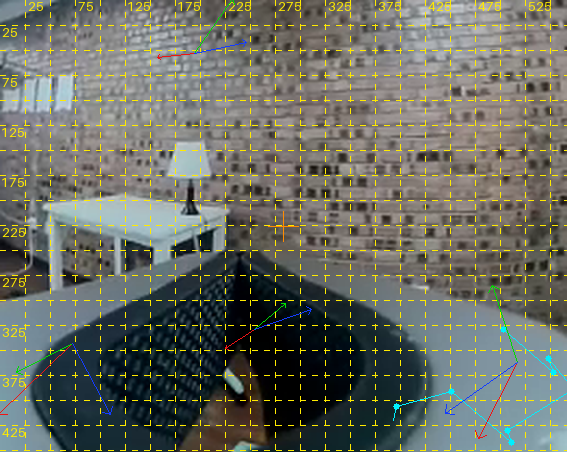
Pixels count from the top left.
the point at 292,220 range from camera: 5.7 feet
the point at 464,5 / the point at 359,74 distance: 2.2 feet
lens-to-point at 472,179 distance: 4.8 feet
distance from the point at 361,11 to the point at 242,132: 3.0 feet
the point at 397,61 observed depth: 4.7 feet
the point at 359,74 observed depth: 4.9 feet
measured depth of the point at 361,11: 4.6 feet
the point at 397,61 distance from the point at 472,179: 2.2 feet
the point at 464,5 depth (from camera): 4.2 feet
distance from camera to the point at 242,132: 5.6 feet
